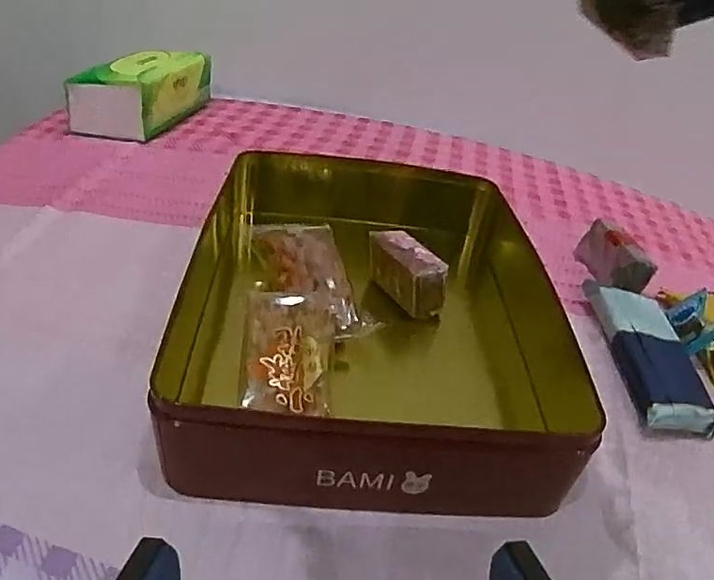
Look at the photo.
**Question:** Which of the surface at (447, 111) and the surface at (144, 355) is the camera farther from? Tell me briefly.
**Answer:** The surface at (447, 111) is further away.

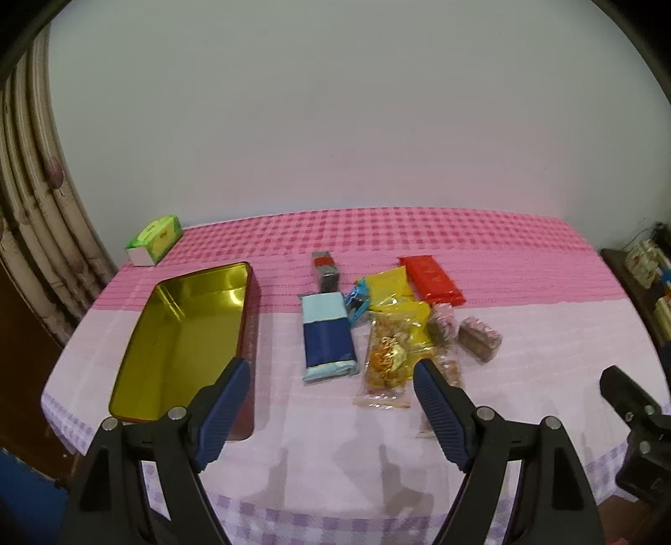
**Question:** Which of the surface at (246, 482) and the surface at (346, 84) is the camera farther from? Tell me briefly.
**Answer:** The surface at (346, 84) is further away.

